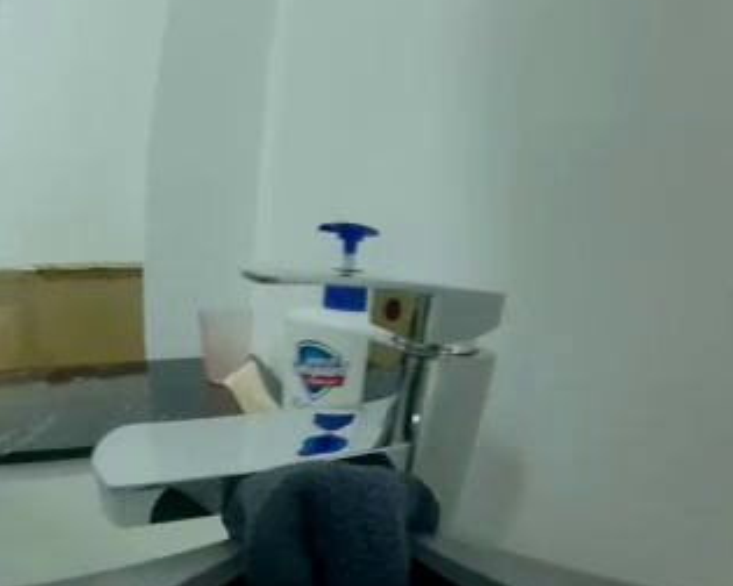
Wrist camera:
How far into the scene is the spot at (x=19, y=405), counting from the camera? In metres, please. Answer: about 0.303 metres
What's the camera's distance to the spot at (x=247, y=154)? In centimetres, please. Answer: about 62.5 centimetres
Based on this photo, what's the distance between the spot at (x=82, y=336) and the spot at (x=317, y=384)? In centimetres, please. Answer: about 89.8 centimetres
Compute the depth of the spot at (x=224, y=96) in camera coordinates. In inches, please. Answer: about 23.4 inches
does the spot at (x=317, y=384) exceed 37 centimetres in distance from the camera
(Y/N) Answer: N
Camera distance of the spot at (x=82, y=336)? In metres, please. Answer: about 0.759 metres
